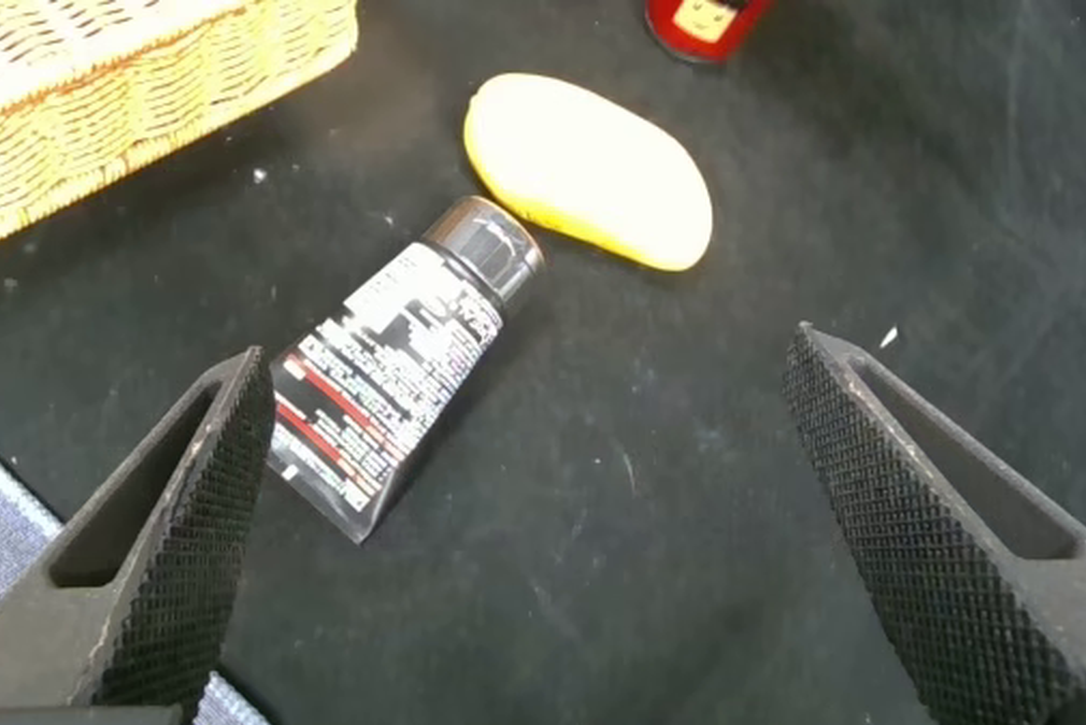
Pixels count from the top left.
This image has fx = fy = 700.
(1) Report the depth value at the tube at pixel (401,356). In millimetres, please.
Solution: Approximately 257 millimetres.
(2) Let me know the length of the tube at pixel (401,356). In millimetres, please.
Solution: It comes to about 129 millimetres.
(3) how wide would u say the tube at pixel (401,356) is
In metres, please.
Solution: I'd estimate 0.053 metres.
